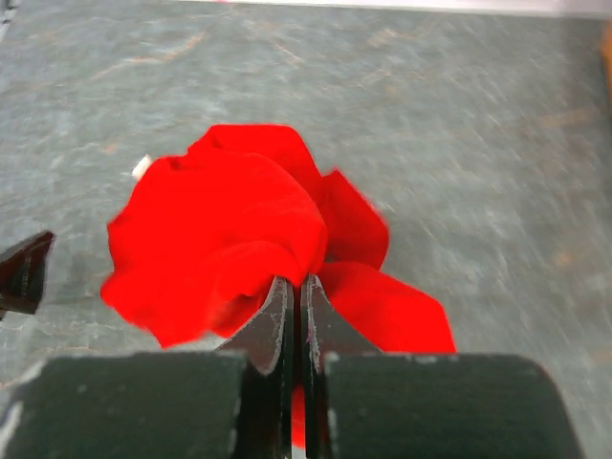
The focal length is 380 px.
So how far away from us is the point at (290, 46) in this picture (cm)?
approximately 52.4 centimeters
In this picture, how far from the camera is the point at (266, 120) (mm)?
approximately 494 millimeters
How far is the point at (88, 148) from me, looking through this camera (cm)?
approximately 51.6 centimeters
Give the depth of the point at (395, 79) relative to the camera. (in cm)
approximately 48.7 centimeters
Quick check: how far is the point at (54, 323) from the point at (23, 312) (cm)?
approximately 10.5 centimeters
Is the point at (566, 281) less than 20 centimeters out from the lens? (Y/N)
N
